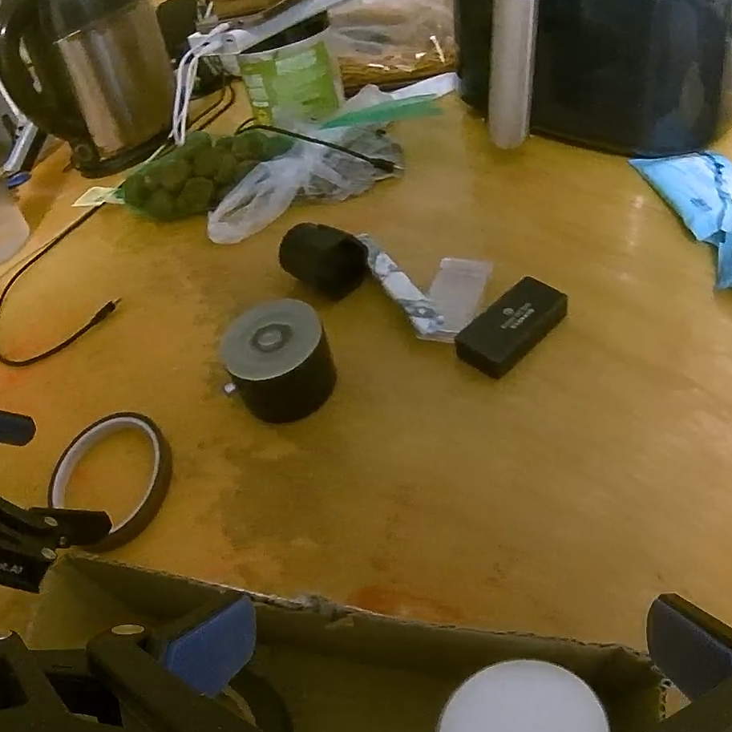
Q: Tell me if the black cylinder at (277, 357) would slide into a 0.9 in opening without touching the sides.
A: no
Q: Using depth, how far is the cardboard box at (366, 682) from the dark tape roll at (125, 531)? I need it in inches. Leave out the unit.
A: 6.2
Q: Which one is more distant from the lens: the dark tape roll at (125, 531) or the cardboard box at (366, 682)?
A: dark tape roll
Q: Camera distance of the small black case at (526, 313)? I need it in inches. Leave out the unit.
A: 13.1
